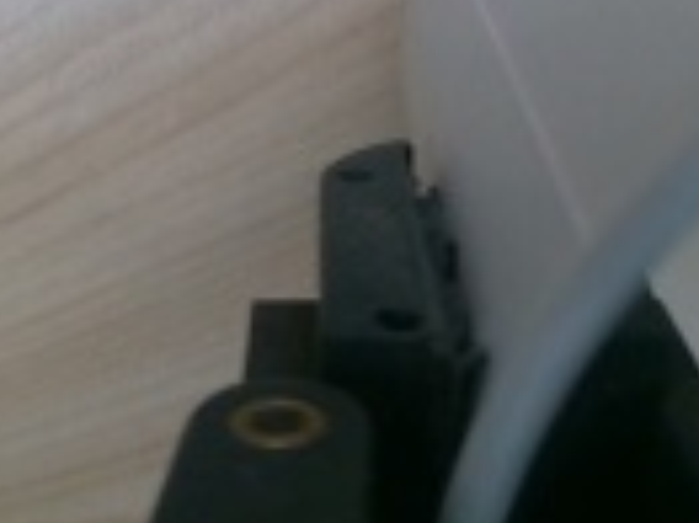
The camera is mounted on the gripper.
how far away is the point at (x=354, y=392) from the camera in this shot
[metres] 0.082 m
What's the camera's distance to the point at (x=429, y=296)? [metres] 0.087 m
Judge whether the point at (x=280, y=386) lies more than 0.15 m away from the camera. No
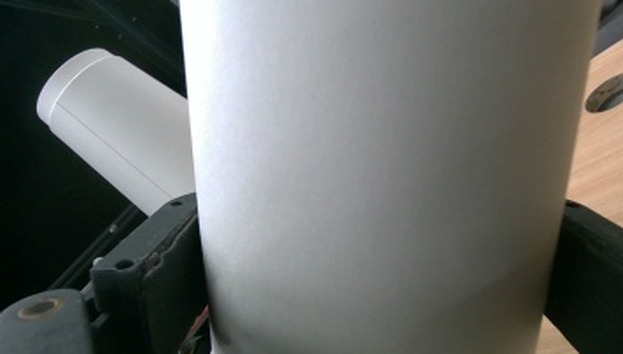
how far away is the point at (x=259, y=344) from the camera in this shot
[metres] 0.072 m
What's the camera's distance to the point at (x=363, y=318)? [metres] 0.064 m
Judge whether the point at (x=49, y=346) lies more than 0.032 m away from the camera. Yes
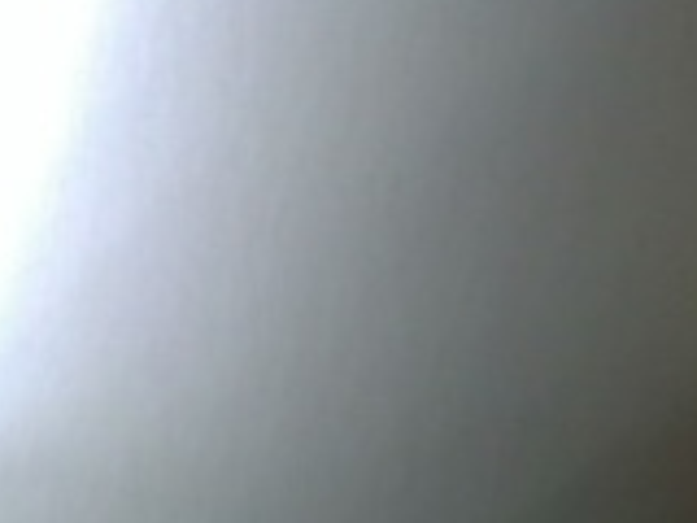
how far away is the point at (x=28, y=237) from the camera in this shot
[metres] 0.059 m
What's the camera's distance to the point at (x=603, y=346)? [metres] 0.059 m
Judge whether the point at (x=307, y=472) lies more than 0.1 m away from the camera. No
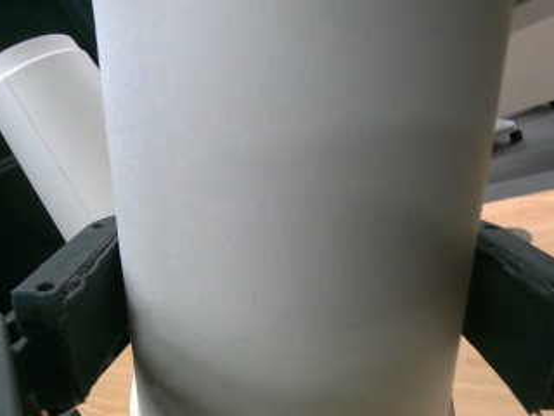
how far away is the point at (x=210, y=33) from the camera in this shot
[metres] 0.051 m
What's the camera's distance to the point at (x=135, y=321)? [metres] 0.075 m
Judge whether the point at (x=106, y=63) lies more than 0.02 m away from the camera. Yes
